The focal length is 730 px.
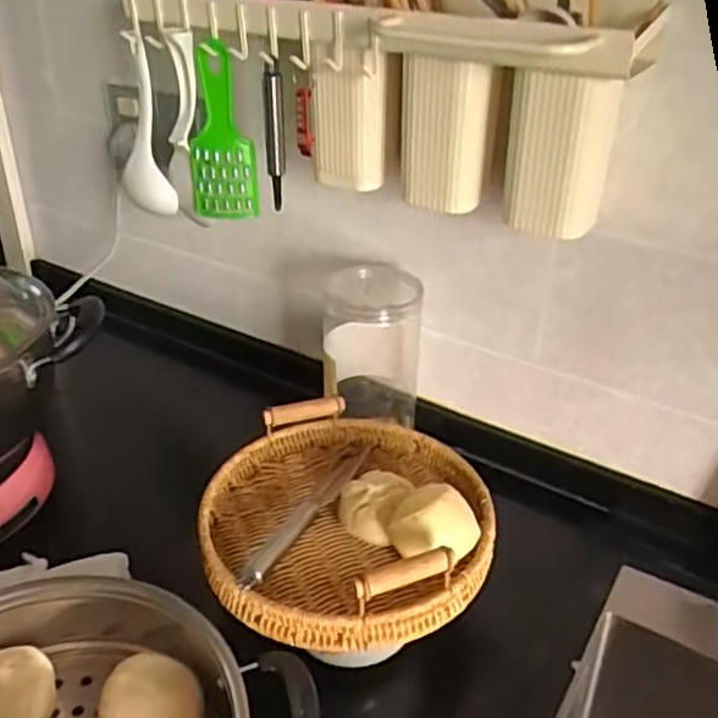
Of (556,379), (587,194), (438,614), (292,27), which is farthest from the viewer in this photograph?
(556,379)

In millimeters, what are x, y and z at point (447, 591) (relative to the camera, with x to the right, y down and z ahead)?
(62, 164, 521)

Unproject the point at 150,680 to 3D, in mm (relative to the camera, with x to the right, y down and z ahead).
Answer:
(-147, 227, 522)

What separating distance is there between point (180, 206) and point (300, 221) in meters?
0.14

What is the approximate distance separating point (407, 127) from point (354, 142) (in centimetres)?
5.7

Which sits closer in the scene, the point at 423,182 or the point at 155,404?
the point at 423,182

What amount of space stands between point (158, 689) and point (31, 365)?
281mm

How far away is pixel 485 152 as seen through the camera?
61.9cm

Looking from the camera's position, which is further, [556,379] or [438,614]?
[556,379]

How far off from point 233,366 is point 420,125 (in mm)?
462

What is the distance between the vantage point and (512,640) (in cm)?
62.3

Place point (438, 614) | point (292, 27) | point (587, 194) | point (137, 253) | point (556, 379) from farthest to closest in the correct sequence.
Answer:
1. point (137, 253)
2. point (556, 379)
3. point (292, 27)
4. point (587, 194)
5. point (438, 614)

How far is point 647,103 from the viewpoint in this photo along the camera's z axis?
22.63 inches

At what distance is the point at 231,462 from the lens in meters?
0.64

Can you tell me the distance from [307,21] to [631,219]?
31.6 cm

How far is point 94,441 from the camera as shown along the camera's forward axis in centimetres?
102.0

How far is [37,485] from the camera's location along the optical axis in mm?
698

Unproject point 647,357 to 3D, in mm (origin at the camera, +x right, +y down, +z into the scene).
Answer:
(262, -2, 666)

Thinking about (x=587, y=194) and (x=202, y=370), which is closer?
(x=587, y=194)

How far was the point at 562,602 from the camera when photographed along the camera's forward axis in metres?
0.64

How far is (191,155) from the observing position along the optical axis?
2.371 feet

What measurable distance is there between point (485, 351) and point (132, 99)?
521mm

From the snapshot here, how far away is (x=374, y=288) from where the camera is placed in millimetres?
729
